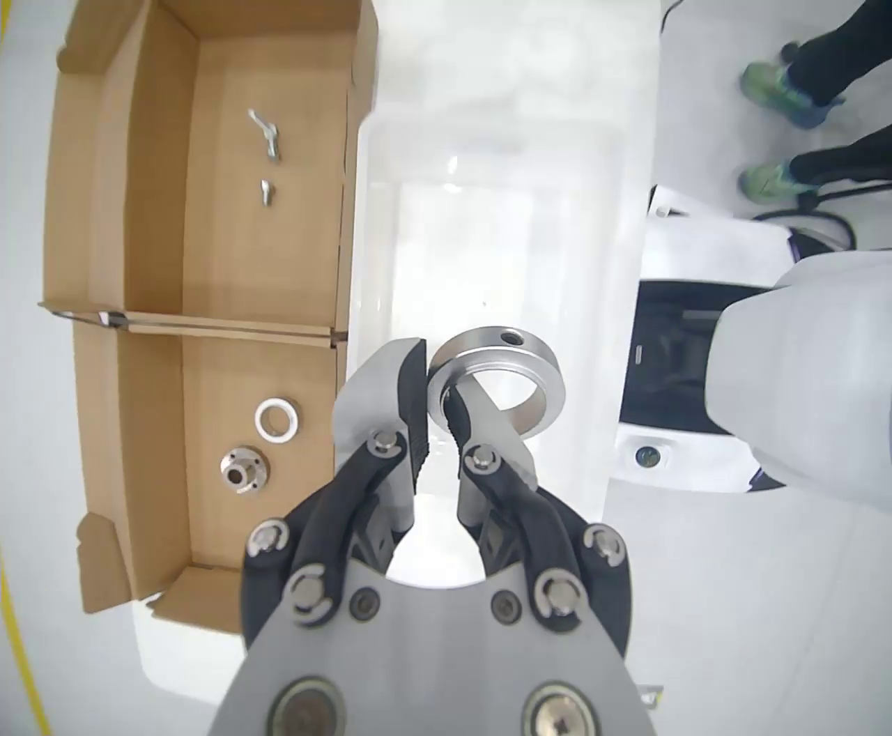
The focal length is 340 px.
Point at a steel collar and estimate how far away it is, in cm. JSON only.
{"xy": [480, 351], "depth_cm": 11.7}
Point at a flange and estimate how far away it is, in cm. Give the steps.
Location: (243, 472)
Edges: (227, 453), (262, 487)
Span in pixels = sqrt((262 - 227)^2 + (487 - 453)^2) = 49 px
Real span: about 5.7 cm
Depth = focal length * real span / span in pixels = 340 * 5.7 / 49 = 39.6 cm
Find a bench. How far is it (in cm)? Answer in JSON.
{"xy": [510, 63], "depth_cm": 31.5}
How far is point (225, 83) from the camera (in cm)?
33.2
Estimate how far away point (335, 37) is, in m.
0.319
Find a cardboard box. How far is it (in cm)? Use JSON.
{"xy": [223, 243], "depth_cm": 35.5}
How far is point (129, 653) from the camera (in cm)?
128.6
